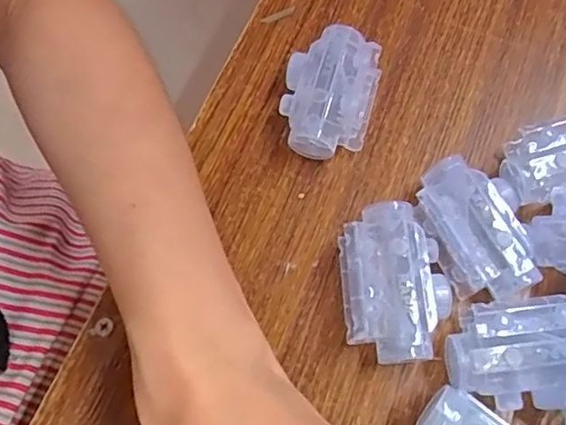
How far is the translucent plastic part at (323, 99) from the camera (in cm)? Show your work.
Edge pixels: (329, 25), (329, 158)
Real size ~ 6.9 cm
Size in pixels = 158 - 25 = 133 px
Focal length ~ 570 px
Depth = focal length * real size / size in pixels = 570 * 6.9 / 133 = 29.6 cm
